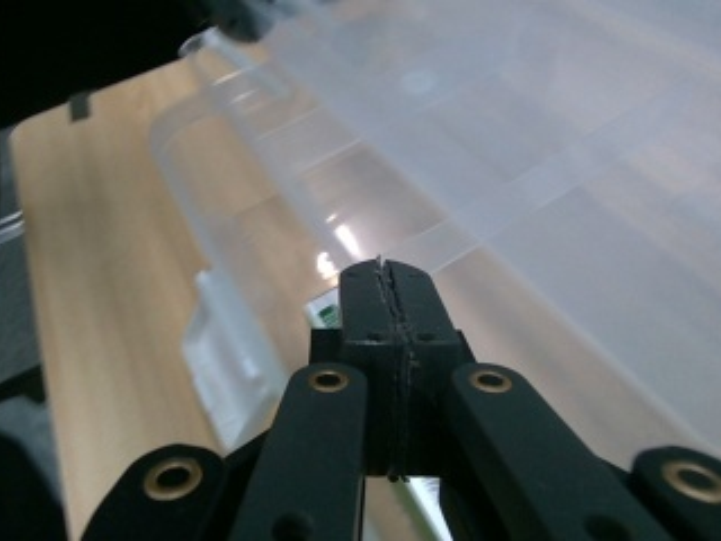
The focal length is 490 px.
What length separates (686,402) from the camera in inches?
10.66

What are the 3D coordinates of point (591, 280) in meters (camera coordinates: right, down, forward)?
(0.147, 0.007, 0.320)

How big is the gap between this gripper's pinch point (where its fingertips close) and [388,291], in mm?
3

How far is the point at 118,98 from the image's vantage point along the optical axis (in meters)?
0.483

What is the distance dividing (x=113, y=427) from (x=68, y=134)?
0.311 m

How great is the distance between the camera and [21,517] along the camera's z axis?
1.018 feet

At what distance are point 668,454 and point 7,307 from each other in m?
1.407

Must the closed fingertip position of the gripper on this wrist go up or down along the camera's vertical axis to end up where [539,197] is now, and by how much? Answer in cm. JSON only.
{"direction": "up", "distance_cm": 6.0}

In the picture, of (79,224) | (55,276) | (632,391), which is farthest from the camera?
(79,224)

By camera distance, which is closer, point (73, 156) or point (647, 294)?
point (647, 294)

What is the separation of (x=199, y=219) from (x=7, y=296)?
1093 millimetres

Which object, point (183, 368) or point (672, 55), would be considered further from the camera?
point (672, 55)

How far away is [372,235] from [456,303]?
0.260ft

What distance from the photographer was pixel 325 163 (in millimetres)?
401

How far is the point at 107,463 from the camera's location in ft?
0.882

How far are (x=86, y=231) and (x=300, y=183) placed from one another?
0.173 meters

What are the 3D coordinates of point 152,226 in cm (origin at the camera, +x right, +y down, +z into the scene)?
(-16.3, -3.4, 37.4)

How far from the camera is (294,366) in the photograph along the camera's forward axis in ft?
0.972

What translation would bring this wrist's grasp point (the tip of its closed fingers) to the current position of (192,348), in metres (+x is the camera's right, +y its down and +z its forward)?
(-0.091, 0.034, 0.137)

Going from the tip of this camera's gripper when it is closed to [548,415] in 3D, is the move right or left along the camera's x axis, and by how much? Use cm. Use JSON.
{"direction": "right", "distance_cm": 2.2}

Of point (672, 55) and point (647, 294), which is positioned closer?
point (647, 294)

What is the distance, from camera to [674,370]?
28.1 cm

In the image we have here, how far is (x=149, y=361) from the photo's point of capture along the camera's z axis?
305 millimetres

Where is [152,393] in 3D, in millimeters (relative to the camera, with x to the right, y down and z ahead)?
(-127, 75, 292)

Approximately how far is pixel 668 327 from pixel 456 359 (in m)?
0.269

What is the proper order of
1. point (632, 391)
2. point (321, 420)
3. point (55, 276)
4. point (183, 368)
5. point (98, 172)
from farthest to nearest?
point (98, 172) > point (55, 276) > point (183, 368) > point (632, 391) > point (321, 420)

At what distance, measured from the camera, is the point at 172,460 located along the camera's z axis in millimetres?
60
